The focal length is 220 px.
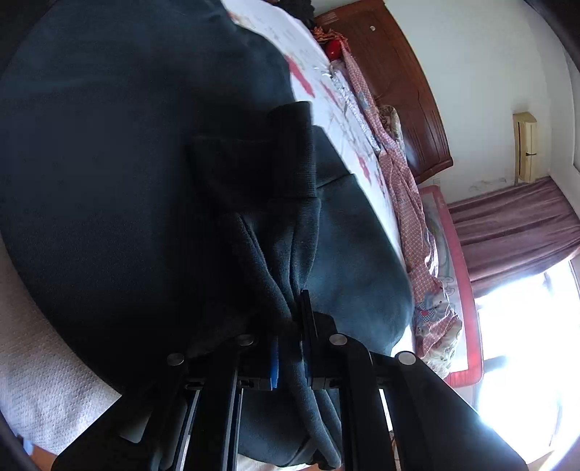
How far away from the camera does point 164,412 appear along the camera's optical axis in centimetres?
4.0

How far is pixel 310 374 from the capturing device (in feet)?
0.212

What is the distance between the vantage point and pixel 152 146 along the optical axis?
0.089 m

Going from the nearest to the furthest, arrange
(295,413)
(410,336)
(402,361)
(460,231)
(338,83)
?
(402,361) < (295,413) < (410,336) < (338,83) < (460,231)

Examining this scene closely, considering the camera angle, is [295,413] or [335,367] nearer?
[335,367]

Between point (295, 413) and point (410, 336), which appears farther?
point (410, 336)

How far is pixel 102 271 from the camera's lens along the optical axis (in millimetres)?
66

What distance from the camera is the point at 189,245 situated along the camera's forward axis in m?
0.100

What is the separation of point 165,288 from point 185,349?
29mm

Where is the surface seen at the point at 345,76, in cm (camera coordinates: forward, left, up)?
(91.8, -29.2, 87.5)

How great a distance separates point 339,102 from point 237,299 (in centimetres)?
69.7

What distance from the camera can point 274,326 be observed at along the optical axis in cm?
9.5

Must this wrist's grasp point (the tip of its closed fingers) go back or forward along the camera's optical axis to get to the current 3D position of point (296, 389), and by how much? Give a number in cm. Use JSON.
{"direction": "back", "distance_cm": 3.2}

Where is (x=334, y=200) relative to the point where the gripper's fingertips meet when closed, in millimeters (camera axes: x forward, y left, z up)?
(36, -33, 69)

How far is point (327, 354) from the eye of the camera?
0.073 metres

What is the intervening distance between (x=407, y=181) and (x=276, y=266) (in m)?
1.105

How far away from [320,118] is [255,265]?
1.109ft

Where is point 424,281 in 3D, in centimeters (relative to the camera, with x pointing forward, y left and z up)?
(69.2, -48.1, -13.6)

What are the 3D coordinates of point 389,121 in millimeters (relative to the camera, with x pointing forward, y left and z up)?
(1231, -666, 811)

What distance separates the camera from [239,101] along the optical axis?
0.136m

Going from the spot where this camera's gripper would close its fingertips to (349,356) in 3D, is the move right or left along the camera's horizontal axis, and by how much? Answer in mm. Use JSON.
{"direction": "right", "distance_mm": 18}

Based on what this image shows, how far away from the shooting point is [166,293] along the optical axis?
0.087 meters

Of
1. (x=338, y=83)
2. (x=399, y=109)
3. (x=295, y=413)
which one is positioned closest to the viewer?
(x=295, y=413)

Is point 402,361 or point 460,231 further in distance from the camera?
point 460,231

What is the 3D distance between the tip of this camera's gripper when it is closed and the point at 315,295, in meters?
0.022

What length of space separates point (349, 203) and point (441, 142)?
2.139 metres

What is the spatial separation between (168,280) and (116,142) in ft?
0.227
